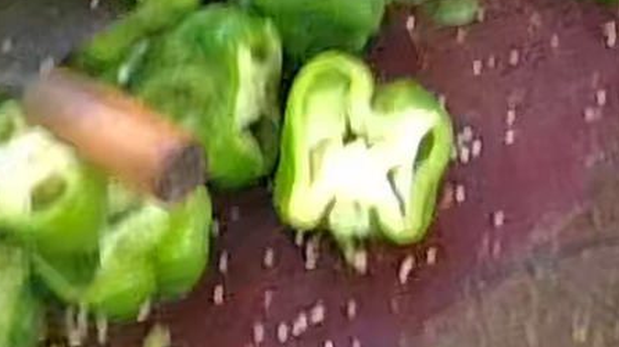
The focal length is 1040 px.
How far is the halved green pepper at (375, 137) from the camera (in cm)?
54.7
